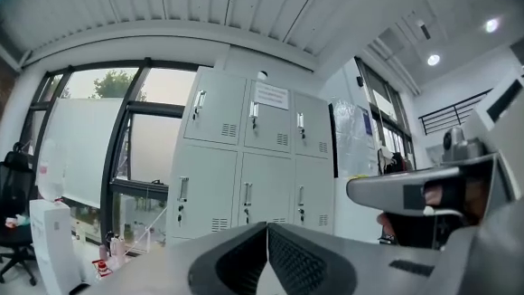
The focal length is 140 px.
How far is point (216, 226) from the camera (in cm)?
55.3
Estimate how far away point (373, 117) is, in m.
2.626
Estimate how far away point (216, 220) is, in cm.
56.0
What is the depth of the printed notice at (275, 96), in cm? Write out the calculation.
Real span ≈ 21.5 cm
Edges: (254, 91), (288, 99)
Span in the image = √((288 − 254)² + (99 − 91)²) = 35 px
Depth = focal length × real span / span in the image = 140 × 21.5 / 35 = 86.0 cm
